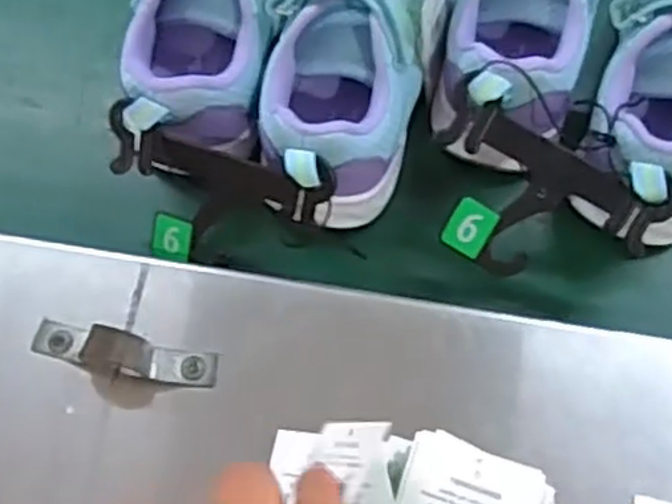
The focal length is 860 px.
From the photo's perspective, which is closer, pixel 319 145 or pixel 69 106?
pixel 319 145

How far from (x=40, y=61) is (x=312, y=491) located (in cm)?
28.1

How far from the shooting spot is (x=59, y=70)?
17.80 inches

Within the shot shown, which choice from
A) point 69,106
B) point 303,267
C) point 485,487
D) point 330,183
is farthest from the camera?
point 69,106

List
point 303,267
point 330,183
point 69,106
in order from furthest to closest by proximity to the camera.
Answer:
point 69,106 → point 303,267 → point 330,183

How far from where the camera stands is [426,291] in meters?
0.40

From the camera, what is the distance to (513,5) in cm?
41.2

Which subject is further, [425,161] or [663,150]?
[425,161]

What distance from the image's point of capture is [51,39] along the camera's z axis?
46.1cm

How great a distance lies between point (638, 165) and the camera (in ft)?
1.15

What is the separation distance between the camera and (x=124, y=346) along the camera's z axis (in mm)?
357

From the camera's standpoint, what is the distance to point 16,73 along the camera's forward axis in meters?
0.45

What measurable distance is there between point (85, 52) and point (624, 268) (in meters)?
0.30

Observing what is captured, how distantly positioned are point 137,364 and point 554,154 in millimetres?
196

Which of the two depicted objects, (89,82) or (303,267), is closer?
(303,267)

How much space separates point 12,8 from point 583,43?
30.1 cm

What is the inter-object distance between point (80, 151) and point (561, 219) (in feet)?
0.78

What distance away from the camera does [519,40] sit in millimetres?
428

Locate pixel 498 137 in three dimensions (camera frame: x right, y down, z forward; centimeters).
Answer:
(7.0, -5.0, 36.9)

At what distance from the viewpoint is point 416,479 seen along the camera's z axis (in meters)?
0.33

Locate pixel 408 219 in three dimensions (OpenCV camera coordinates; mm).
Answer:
(34, -15, 405)

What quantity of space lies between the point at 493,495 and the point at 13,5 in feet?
1.17

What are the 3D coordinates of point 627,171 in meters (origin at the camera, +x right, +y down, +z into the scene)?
(0.121, -0.033, 0.355)
